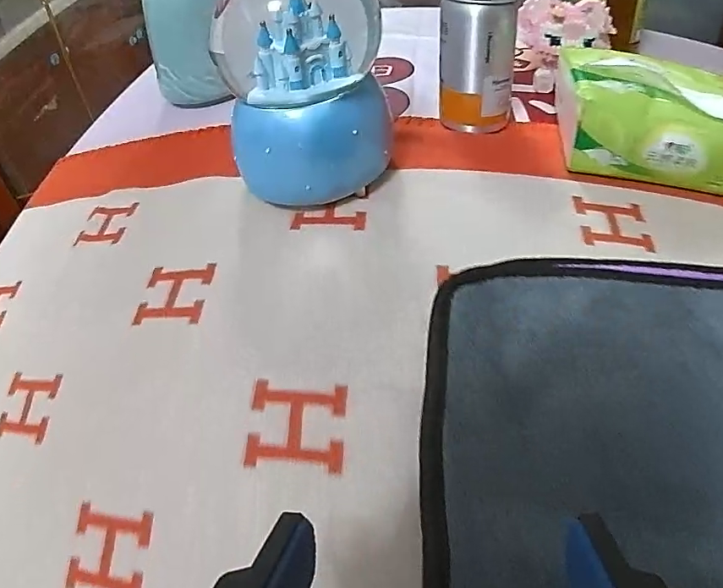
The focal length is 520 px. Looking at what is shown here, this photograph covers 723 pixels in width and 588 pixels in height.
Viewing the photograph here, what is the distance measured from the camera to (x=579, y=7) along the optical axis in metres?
0.367

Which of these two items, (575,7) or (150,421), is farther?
(575,7)

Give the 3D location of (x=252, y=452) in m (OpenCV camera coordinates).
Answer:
(-0.051, 0.070, 0.227)

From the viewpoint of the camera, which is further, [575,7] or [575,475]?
[575,7]

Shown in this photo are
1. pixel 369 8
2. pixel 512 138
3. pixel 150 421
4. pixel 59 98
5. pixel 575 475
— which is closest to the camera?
pixel 575 475

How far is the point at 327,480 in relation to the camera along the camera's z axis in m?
0.214

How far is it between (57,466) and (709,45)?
0.796m

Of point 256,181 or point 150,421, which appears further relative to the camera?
point 256,181

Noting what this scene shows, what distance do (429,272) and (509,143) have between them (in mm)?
142

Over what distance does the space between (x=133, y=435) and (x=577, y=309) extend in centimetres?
23.2

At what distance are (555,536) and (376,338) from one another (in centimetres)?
13.1

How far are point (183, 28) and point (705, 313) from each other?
0.448 metres

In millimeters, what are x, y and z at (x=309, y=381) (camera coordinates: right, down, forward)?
(-25, 42, 247)

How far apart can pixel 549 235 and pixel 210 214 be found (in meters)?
0.219

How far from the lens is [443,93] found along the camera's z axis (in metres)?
0.361

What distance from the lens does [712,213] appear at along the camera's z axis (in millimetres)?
299

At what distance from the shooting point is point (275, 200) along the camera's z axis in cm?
32.2

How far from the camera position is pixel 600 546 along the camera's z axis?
86mm

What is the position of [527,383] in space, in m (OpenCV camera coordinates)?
(0.072, 0.038, 0.216)

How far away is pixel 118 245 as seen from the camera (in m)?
0.340

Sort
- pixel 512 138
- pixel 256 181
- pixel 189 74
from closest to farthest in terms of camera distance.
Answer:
pixel 256 181, pixel 512 138, pixel 189 74

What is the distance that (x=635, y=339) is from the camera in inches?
8.97

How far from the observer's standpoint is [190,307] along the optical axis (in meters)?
0.291
